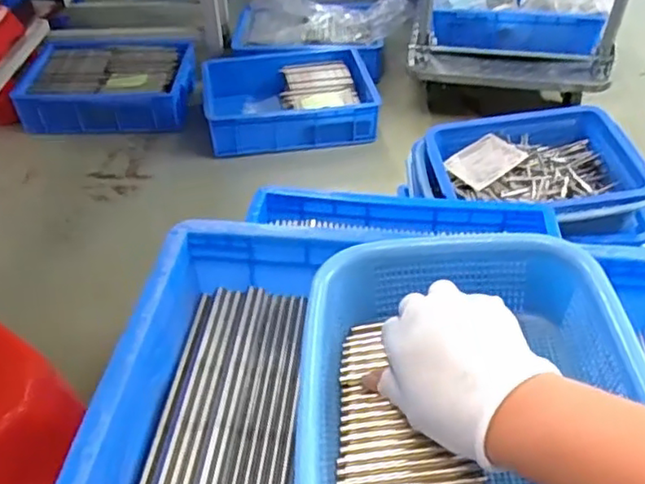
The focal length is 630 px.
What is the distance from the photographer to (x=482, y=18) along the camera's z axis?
1.457 metres

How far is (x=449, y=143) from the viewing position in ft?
3.549

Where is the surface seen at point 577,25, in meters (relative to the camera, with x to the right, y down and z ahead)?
(0.580, -0.492, 1.443)

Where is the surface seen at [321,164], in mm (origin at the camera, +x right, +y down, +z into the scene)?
(-3, -192, 1563)

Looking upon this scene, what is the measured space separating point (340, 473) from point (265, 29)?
5.326 ft

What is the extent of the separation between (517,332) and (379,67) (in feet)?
4.556

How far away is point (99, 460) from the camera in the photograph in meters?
0.374

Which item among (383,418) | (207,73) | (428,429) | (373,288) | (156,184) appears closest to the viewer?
(428,429)

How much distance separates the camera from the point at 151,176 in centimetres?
146.0

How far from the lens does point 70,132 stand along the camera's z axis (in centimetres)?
157.7

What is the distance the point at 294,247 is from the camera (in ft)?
1.690

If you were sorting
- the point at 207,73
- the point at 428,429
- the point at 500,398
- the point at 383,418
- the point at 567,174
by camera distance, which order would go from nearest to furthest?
the point at 500,398 < the point at 428,429 < the point at 383,418 < the point at 567,174 < the point at 207,73

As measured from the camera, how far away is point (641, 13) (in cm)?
185.8

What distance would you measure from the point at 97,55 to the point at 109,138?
0.801ft

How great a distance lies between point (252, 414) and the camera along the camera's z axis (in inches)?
18.11

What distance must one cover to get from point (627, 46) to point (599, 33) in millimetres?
443

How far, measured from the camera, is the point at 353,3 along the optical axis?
1.714 metres

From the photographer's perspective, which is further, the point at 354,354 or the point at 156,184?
the point at 156,184

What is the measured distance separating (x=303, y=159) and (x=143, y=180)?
0.389 meters

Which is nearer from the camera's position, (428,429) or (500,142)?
(428,429)

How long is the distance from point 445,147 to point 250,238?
64.6cm

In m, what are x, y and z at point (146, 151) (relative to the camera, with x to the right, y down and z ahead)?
(-0.438, -0.226, 1.578)

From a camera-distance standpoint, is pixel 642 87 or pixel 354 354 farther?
pixel 642 87
